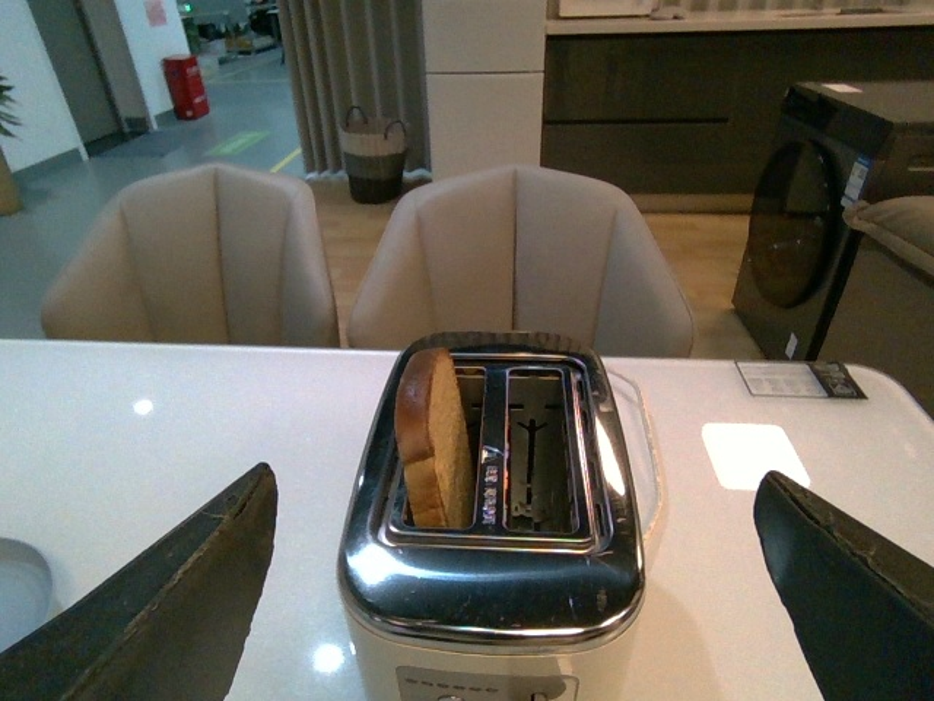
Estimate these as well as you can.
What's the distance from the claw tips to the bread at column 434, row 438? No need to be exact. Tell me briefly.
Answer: My estimate: 21 cm.
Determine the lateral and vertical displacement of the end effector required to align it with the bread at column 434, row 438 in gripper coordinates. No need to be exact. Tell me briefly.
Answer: The gripper should go 3 cm left and 12 cm down.
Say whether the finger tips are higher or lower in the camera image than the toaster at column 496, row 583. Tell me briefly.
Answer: In the camera image, the finger tips appear higher than the toaster at column 496, row 583.
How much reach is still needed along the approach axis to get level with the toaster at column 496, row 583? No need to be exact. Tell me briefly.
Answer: 11 cm along the approach axis.
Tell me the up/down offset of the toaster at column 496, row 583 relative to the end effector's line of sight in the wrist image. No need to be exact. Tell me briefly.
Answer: A correction of 16 cm down.
